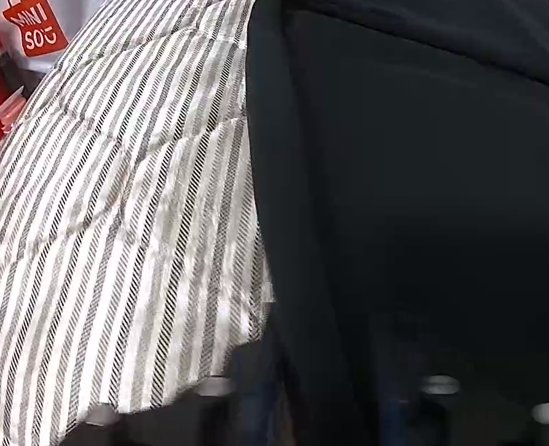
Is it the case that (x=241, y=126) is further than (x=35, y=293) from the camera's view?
Yes

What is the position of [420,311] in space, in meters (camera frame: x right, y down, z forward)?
(0.048, 0.030, 0.117)

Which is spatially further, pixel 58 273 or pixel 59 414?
pixel 58 273

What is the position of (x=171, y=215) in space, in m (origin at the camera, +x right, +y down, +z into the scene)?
(-0.043, -0.003, 0.153)

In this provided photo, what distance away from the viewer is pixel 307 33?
0.641ft

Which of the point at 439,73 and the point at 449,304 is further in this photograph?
the point at 439,73

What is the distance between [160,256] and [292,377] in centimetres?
7.0

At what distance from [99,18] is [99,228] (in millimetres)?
204

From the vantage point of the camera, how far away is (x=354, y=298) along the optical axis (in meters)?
0.120

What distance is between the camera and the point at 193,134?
177 mm

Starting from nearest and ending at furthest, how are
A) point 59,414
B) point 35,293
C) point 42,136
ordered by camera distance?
1. point 59,414
2. point 35,293
3. point 42,136

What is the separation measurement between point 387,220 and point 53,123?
7.30 inches

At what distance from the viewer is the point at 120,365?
119 millimetres

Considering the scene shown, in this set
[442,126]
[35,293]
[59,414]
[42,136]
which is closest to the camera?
[59,414]

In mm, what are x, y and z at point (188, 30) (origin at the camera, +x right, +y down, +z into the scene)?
(-62, -130, 231)

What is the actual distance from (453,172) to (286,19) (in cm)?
13.3

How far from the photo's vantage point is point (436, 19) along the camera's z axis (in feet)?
0.631

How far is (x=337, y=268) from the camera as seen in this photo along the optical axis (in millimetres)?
126

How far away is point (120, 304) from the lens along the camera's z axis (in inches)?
5.19

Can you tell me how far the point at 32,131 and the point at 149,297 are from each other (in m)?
0.133

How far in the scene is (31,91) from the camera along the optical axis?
423mm

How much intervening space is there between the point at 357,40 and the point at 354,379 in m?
0.174

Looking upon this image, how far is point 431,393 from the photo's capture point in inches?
2.76
